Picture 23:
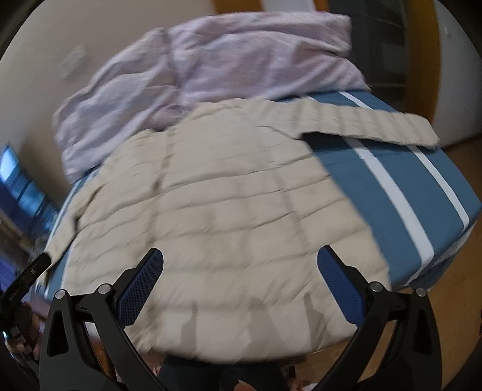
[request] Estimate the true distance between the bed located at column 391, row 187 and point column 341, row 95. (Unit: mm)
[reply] 372 millimetres
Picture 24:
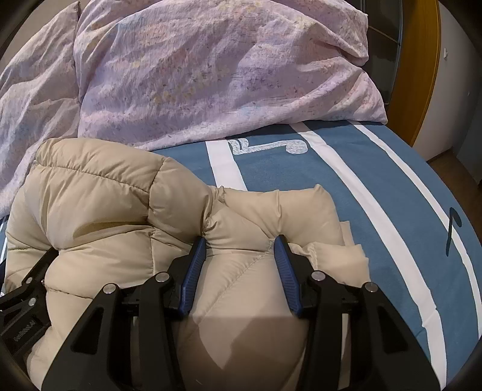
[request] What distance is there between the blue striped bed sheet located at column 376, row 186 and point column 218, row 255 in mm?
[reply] 194 millimetres
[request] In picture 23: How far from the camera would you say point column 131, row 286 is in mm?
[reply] 70 millimetres
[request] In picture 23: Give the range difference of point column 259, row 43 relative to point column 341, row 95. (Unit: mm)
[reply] -66 millimetres
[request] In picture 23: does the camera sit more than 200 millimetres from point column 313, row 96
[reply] yep
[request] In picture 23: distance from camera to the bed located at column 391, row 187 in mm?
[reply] 208 millimetres
